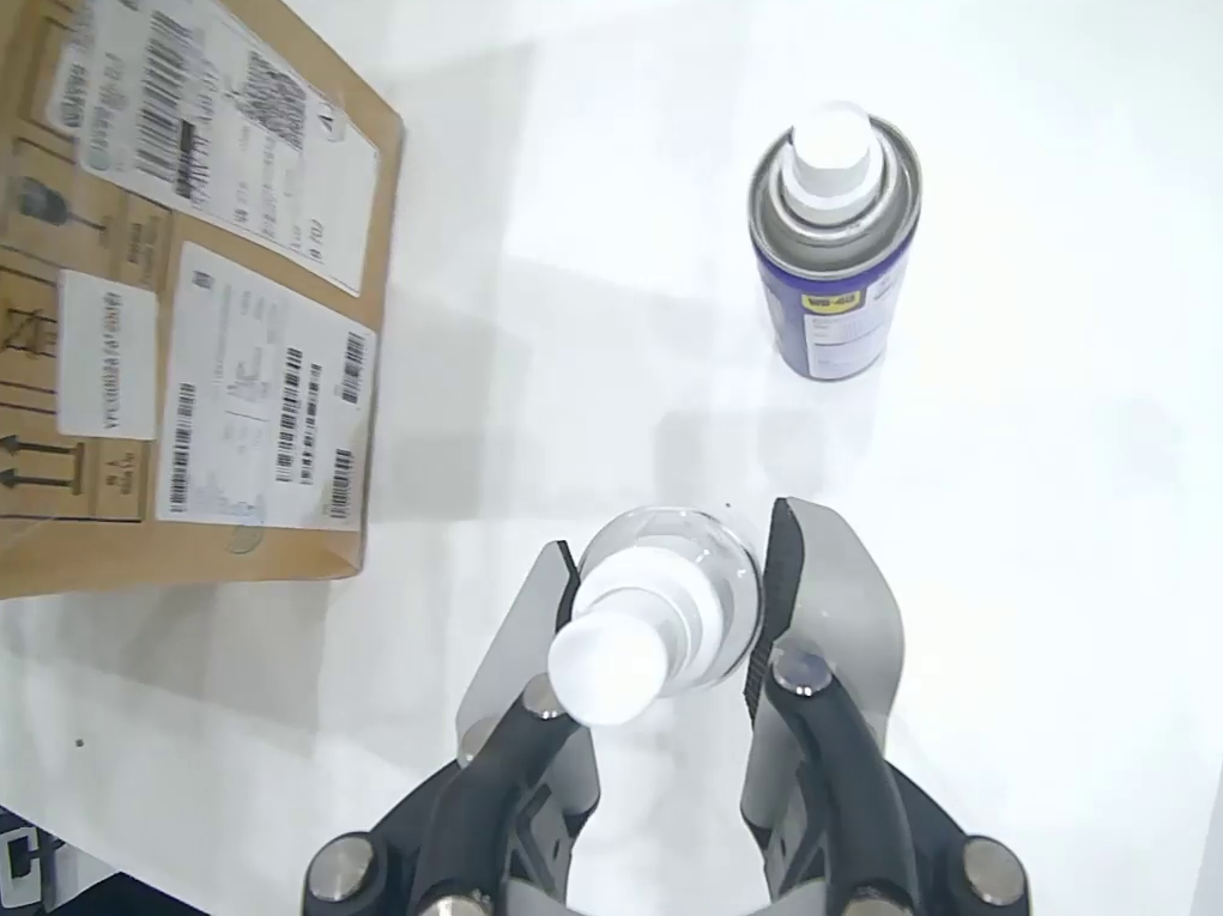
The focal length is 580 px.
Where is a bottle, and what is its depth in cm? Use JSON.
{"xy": [670, 598], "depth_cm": 8.8}
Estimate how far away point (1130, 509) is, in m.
0.213
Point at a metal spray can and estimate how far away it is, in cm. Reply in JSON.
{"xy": [835, 198], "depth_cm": 13.1}
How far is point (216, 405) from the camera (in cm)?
22.1
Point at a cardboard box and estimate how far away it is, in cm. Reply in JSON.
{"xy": [169, 176], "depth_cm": 19.3}
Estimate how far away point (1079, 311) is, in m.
0.217
